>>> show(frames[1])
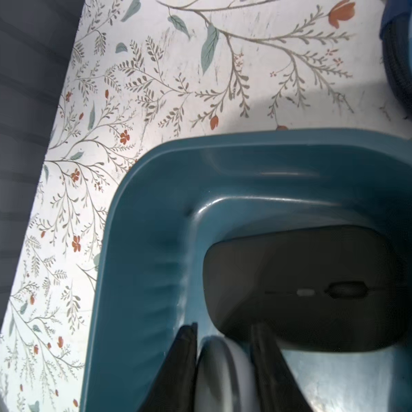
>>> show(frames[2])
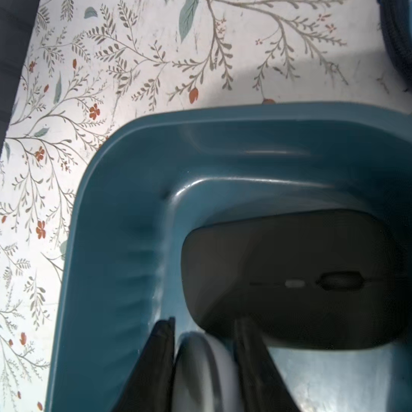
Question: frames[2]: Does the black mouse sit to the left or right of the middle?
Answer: right

